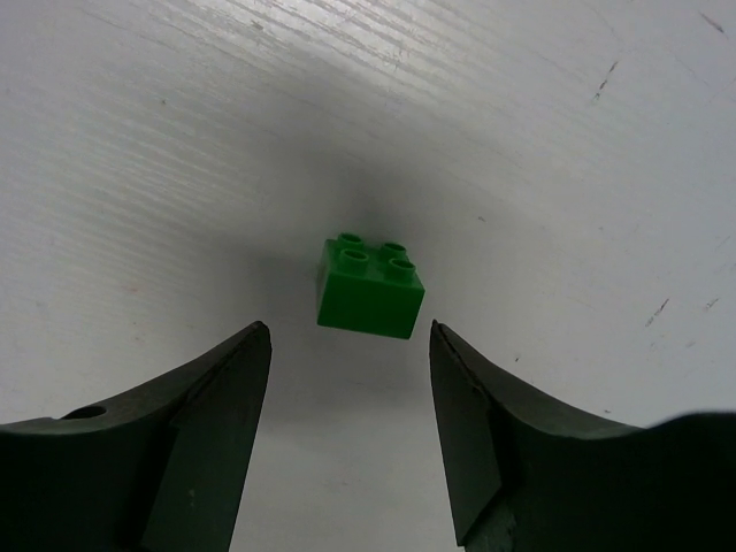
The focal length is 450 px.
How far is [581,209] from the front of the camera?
0.173 metres

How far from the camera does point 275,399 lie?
194 mm

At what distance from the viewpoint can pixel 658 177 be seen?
17.1 centimetres

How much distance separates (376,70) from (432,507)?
0.210 m

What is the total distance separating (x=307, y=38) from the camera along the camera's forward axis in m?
0.138

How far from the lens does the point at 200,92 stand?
141 mm

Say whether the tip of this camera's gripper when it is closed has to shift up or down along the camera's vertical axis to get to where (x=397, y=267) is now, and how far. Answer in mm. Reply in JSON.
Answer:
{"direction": "up", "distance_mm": 21}

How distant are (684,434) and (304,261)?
14.3cm

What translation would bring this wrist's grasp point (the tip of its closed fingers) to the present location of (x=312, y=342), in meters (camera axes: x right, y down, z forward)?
(-0.017, 0.008, 0.034)

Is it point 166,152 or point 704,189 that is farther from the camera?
point 704,189

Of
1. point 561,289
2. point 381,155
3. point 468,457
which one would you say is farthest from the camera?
point 561,289

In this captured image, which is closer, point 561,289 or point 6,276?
point 6,276

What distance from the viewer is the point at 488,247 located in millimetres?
175

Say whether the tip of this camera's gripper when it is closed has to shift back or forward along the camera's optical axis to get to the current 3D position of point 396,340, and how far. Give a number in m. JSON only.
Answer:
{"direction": "forward", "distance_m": 0.039}

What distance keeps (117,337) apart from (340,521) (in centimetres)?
14.4

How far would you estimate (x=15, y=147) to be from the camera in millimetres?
141

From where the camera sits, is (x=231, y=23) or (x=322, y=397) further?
(x=322, y=397)

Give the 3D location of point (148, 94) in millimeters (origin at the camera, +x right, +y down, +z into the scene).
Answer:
(-69, -59, 139)

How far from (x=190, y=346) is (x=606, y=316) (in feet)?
0.578

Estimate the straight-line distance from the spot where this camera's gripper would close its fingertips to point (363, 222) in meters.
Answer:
0.042

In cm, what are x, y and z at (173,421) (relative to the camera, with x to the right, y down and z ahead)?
(-3.4, 2.4, 7.7)

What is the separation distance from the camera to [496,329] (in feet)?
0.630

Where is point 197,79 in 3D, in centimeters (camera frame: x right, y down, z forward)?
(-5.3, -6.3, 13.9)

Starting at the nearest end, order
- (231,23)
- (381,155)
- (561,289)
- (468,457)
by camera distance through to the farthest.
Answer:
(468,457) → (231,23) → (381,155) → (561,289)

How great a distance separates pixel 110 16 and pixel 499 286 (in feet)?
0.525

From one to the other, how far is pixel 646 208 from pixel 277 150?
0.470ft

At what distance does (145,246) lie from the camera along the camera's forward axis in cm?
15.9
